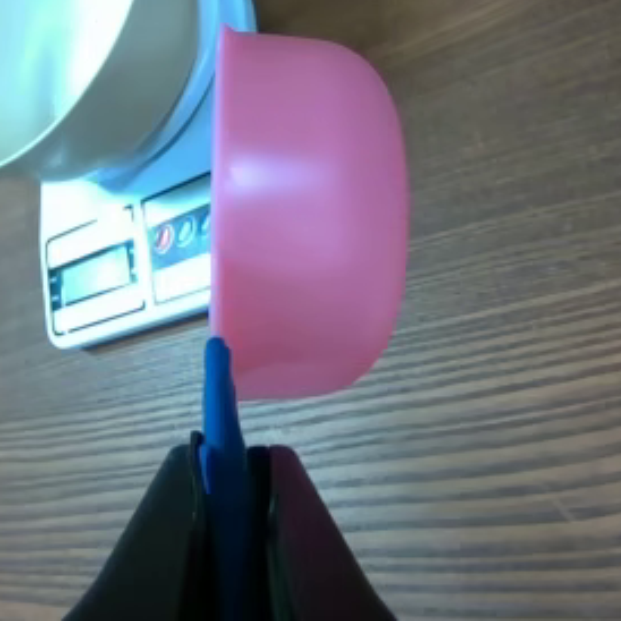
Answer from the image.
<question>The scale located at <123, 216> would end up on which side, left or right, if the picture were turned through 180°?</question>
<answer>right</answer>
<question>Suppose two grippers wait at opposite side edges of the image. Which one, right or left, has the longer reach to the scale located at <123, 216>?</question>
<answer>right</answer>
